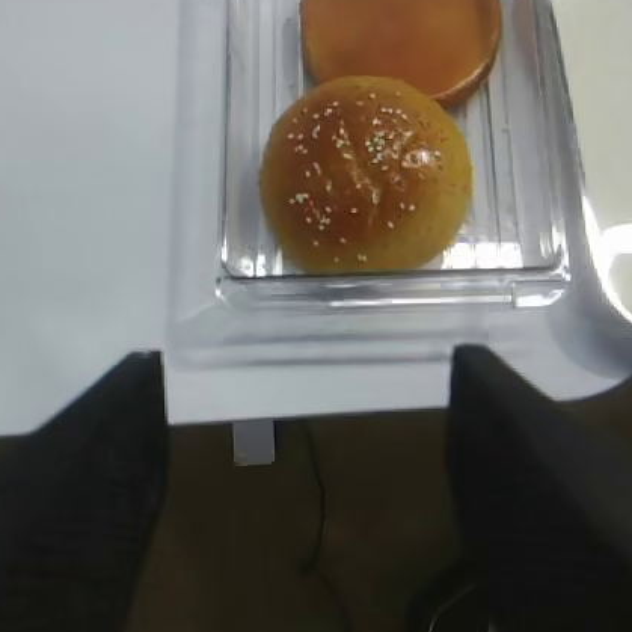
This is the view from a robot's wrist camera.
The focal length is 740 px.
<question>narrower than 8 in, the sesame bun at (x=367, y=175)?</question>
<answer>Yes.</answer>
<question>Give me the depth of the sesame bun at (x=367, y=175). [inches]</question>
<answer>Looks like 11.9 in.</answer>
